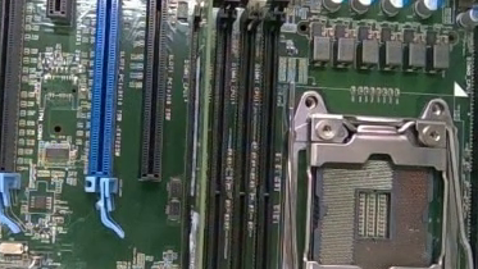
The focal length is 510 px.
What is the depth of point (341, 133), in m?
0.215
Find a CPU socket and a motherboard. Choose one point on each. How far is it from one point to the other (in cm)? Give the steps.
CPU socket: pixel (376, 241), depth: about 21.5 cm
Motherboard: pixel (206, 106), depth: about 21.4 cm
Difference in the image plane: about 9.2 cm
Depth difference = 21.5 - 21.4 = 0.1 cm
Straight-line distance = sqrt(difference in the image plane^2 + depth difference^2) = sqrt(9.2^2 + 0.1^2) = 9.2 cm
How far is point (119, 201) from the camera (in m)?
0.213
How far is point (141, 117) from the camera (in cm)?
21.4
